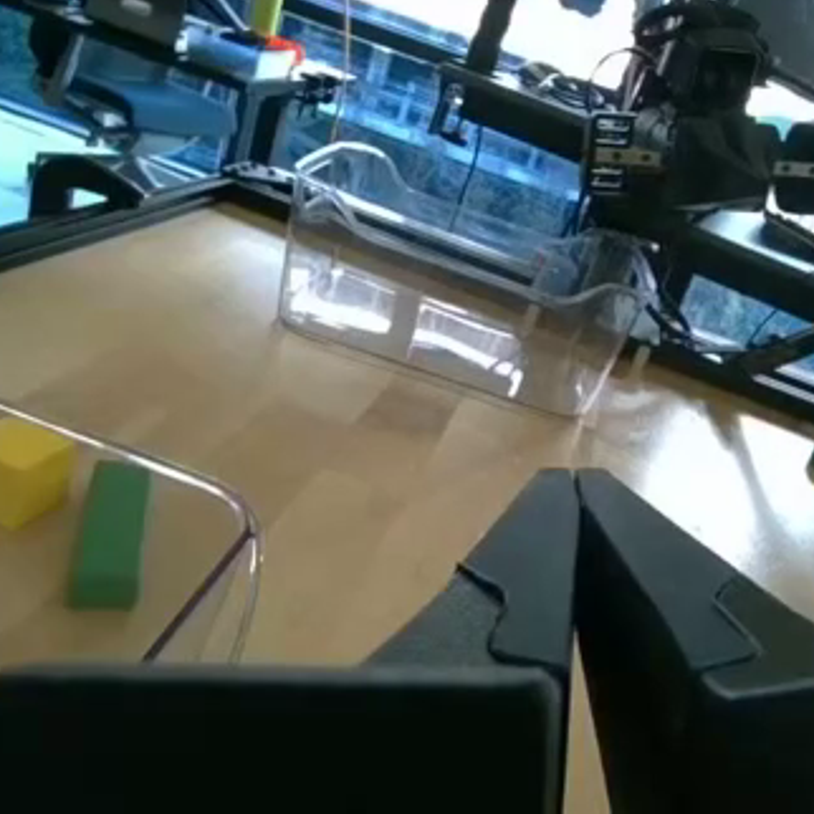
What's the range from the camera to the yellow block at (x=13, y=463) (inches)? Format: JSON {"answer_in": 12.9}
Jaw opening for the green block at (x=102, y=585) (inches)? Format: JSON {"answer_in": 1.0}
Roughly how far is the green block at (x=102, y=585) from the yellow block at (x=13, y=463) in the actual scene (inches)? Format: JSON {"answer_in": 2.6}
